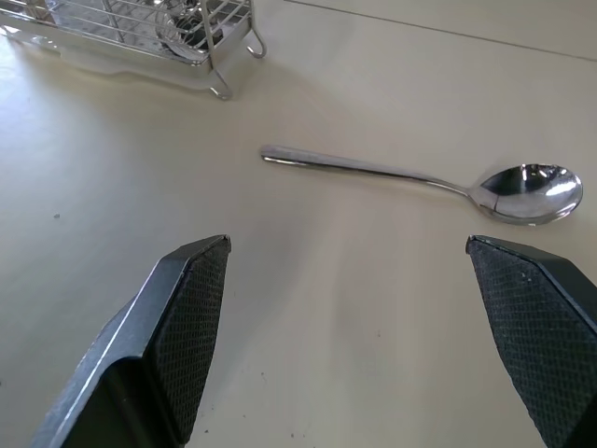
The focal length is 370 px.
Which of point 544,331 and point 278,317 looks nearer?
point 544,331

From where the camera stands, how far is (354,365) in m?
0.16

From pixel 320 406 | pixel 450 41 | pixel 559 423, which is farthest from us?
pixel 450 41

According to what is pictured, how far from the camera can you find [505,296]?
0.274ft

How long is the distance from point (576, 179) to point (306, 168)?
15.0cm

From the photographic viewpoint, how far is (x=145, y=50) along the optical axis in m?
0.25

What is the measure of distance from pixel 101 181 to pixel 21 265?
6.0 cm

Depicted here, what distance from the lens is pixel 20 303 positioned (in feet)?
0.56

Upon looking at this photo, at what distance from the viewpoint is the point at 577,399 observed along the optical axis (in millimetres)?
61

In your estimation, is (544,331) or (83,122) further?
(83,122)

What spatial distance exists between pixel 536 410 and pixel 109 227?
0.636ft

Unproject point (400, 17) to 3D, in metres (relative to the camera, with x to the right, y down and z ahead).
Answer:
(0.093, -0.179, 0.314)

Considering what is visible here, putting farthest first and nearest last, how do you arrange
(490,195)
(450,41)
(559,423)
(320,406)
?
(450,41) → (490,195) → (320,406) → (559,423)

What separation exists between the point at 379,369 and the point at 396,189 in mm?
99

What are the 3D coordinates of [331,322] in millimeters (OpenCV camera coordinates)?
(17, 45, 166)

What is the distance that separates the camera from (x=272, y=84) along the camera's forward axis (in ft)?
0.85

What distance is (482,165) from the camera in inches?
8.43

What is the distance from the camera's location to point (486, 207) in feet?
0.65

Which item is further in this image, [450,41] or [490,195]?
[450,41]

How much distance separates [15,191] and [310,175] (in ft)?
0.56

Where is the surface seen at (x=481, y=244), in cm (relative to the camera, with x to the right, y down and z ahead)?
(5.0, 0.5, 9.6)

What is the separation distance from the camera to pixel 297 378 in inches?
6.01

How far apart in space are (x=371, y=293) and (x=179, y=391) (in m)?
0.12
